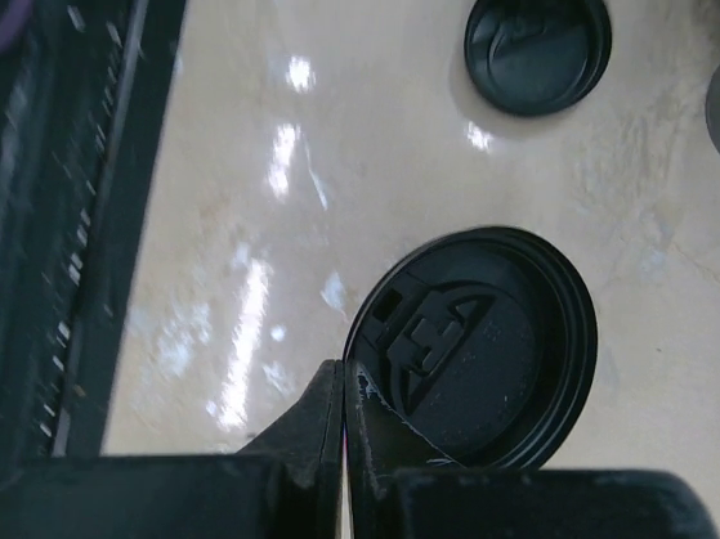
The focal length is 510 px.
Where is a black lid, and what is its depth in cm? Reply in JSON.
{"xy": [536, 49], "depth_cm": 32.7}
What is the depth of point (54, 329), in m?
0.357
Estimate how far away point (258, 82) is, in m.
0.353
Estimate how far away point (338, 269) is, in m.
0.348
